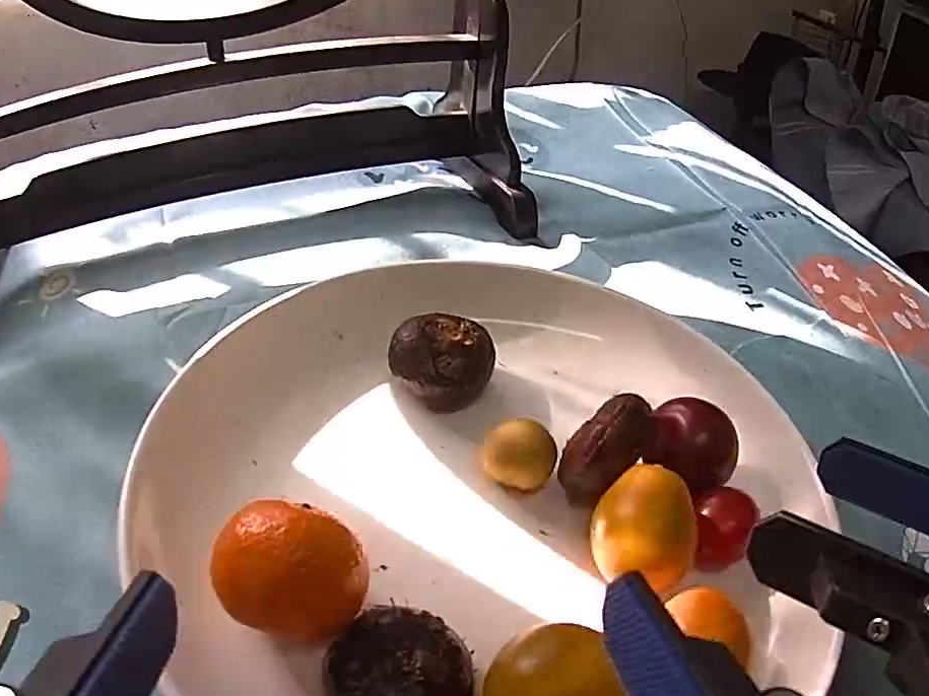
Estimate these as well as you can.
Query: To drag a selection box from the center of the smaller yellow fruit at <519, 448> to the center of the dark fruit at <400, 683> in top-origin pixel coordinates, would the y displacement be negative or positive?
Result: positive
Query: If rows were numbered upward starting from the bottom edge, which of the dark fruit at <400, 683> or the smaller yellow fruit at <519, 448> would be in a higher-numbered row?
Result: the smaller yellow fruit
